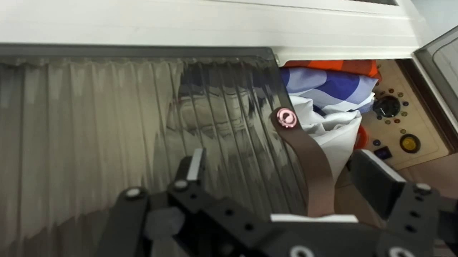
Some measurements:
farthest of the pink stud and the tan board: tan board
the cabinet depth (m): 0.18
the tan board at (429, 122) → the brown strap handle at (318, 171) length (m): 0.20
the brown strap handle camera depth (m): 0.17
